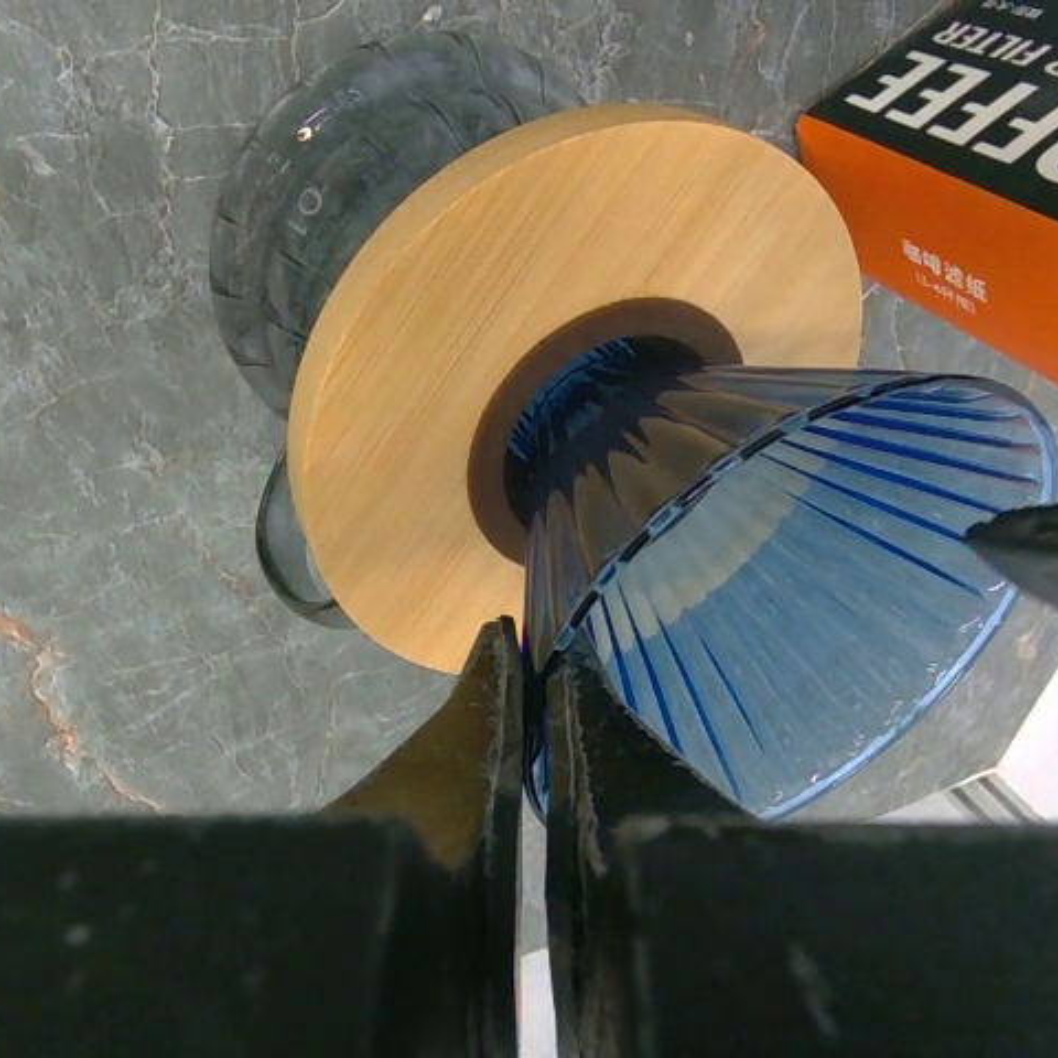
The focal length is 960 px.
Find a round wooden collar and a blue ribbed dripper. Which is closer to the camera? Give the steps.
Round wooden collar: pixel (620, 221), depth ≈ 15.6 cm
Blue ribbed dripper: pixel (750, 501), depth ≈ 18.8 cm
Comparison: 15.6 < 18.8
Closer: round wooden collar
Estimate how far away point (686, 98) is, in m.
0.269
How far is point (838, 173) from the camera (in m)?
0.279
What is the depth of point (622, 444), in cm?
15.1
